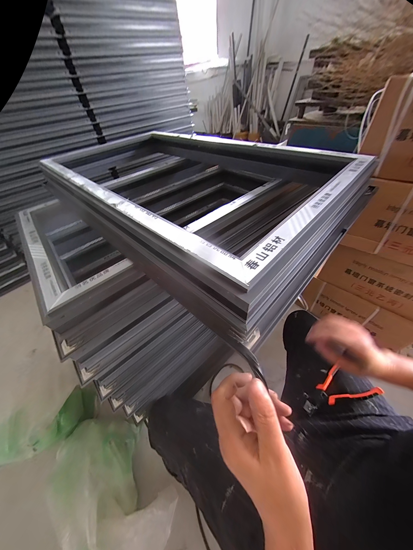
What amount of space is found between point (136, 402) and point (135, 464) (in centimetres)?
38.9

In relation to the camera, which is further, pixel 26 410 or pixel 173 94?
pixel 173 94

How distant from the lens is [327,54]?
836 millimetres

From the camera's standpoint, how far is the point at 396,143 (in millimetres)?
543

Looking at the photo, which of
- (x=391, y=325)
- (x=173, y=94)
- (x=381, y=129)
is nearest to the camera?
(x=381, y=129)

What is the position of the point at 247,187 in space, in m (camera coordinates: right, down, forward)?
(0.193, -0.415, 0.855)

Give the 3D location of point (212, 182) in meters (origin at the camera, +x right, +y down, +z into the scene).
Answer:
(0.032, -0.459, 0.896)

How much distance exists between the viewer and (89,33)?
1438mm

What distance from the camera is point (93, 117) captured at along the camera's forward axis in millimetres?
1275

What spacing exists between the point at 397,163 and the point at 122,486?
134.8cm

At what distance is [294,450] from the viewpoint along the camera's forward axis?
376 mm

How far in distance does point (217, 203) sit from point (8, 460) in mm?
1318

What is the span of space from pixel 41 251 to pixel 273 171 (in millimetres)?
658

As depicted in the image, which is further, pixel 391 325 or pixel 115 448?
pixel 391 325

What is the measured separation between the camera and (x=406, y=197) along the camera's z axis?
0.572 m

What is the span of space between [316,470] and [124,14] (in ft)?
8.571

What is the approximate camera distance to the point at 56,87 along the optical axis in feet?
3.827

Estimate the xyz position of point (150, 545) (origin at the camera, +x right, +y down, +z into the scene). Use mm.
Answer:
(-165, 802, 536)

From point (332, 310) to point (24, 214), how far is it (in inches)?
51.05

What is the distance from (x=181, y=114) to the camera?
168.6 cm

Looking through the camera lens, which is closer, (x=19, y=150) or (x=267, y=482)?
(x=267, y=482)

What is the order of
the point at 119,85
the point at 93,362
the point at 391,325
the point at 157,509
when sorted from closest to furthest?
the point at 93,362
the point at 157,509
the point at 391,325
the point at 119,85

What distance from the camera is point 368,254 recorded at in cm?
70.7
